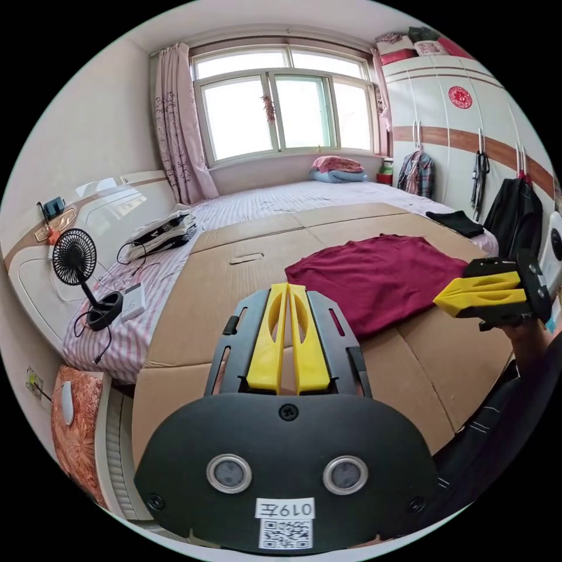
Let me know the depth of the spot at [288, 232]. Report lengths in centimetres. 105 cm.
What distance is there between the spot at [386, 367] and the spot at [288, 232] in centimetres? Somewhere around 93 cm.
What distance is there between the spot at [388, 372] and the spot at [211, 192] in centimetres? I'd say 409 cm.
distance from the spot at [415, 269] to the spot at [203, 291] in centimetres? Looks like 92 cm.
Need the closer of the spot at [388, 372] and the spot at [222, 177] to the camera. Going with the spot at [388, 372].
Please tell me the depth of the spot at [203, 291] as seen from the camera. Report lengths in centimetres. That's 68 cm.
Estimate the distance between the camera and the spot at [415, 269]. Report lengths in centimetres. It's about 57 cm away.
